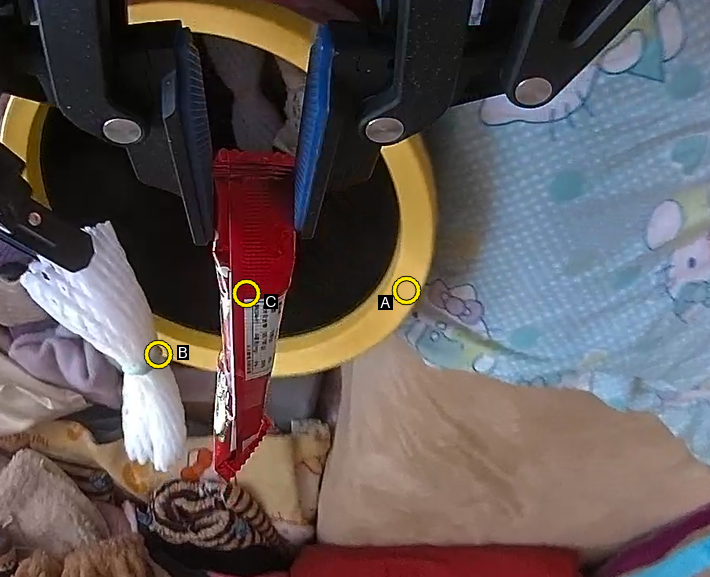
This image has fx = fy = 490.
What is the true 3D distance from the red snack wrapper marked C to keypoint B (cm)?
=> approximately 12.8 centimeters
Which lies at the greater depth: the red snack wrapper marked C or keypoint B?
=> keypoint B
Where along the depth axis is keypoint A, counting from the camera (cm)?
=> approximately 28.2 centimeters
